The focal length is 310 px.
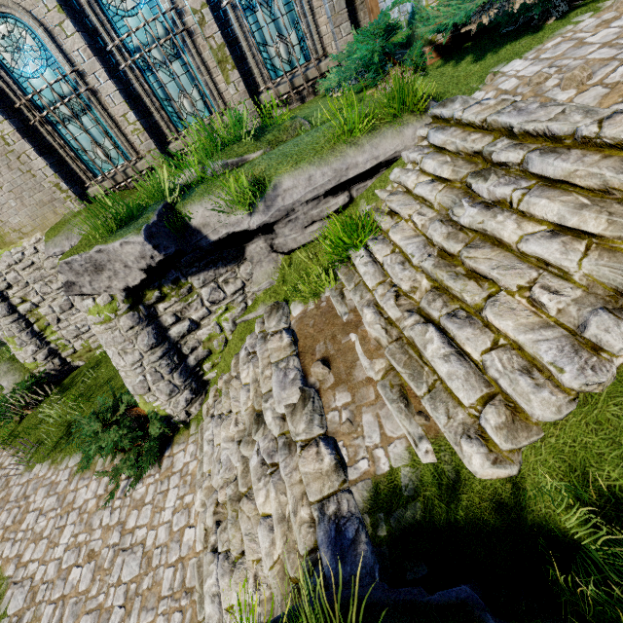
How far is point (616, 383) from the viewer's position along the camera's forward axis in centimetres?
235

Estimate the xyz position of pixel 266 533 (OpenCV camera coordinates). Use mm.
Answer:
(-570, 2802, 3924)

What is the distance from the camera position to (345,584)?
2.77 metres

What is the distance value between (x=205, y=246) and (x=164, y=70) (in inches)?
223

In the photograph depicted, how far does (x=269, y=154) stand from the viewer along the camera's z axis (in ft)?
20.0

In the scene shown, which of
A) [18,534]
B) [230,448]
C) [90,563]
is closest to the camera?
[230,448]

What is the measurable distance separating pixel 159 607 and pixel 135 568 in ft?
3.42

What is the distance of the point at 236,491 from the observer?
16.0 feet

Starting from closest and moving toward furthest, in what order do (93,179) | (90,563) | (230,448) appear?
1. (230,448)
2. (90,563)
3. (93,179)

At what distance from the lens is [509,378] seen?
2748 millimetres

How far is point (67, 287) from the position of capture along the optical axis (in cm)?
592

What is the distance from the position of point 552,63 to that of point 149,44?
8.94m

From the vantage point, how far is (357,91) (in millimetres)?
7180

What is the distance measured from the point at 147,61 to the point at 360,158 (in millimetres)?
6976

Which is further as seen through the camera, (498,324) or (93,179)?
(93,179)

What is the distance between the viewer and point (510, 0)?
4492mm

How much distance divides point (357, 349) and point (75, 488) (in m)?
7.98

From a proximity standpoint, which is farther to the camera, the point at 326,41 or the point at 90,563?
the point at 326,41

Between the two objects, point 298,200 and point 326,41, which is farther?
point 326,41

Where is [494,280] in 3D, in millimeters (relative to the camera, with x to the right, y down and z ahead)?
(1931, -324, 3295)

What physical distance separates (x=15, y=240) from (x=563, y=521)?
48.8ft

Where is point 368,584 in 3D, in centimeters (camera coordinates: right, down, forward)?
(48, 231, 264)

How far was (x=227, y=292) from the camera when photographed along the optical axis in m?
7.06
